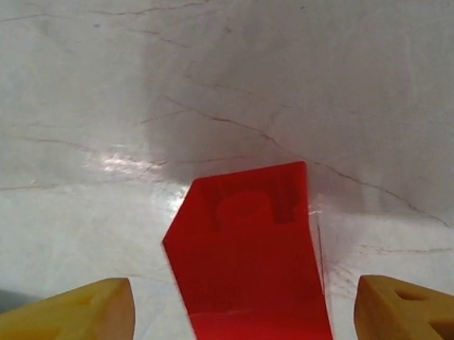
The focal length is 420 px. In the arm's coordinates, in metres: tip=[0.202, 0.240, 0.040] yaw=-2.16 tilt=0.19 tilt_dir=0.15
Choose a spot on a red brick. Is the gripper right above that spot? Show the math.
Red brick: at (252, 274)
Spot straight below the gripper: (242, 300)
Offset right in the image ≈ 0.002 m
Offset up in the image ≈ 0.009 m
Image right, in the arm's axes = (cos(yaw), sin(yaw)) = (cos(-2.16), sin(-2.16)) = (-0.556, -0.831)
Image up, in the arm's axes = (-sin(yaw), cos(yaw)) = (0.831, -0.556)
Move = offset right × image right + offset up × image up = 0.002 × (-0.556, -0.831) + 0.009 × (0.831, -0.556) = (0.006, -0.007) m
New position = tip + move = (0.202, 0.240) + (0.006, -0.007) = (0.208, 0.233) m
Distance to move = √(0.006² + (-0.007)²) = 0.009 m
Lined up (within 0.02 m)? 0.009 < 0.02, so yes
